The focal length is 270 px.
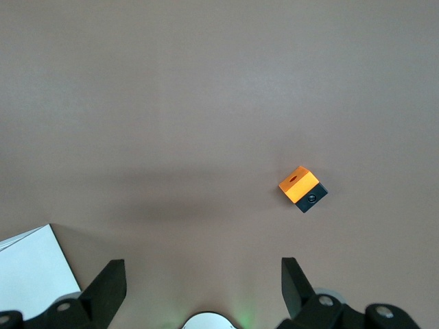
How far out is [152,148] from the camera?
635mm

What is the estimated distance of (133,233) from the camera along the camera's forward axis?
2.205ft

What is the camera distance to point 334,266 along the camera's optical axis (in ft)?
2.22

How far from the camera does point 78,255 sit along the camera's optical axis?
2.244ft

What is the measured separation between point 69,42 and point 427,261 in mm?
1019

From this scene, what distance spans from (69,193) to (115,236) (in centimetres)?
15.7

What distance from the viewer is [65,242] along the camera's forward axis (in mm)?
679

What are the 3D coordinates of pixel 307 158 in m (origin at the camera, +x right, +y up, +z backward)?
(0.206, 0.016, -0.633)

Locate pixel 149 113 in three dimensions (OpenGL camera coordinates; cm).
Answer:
(-16.9, 12.1, -62.2)

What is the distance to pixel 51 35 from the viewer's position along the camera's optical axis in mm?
596

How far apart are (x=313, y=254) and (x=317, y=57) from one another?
47.8 centimetres

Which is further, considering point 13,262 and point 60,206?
point 60,206

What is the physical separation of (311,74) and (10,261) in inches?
29.54

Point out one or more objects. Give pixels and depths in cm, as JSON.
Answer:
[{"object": "orange cube", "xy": [301, 188], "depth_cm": 57.1}]

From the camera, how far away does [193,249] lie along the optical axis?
2.220ft

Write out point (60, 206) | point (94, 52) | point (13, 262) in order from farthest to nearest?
point (60, 206), point (94, 52), point (13, 262)

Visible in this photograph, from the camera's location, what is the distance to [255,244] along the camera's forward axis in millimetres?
671

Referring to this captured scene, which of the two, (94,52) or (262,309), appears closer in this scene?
(94,52)
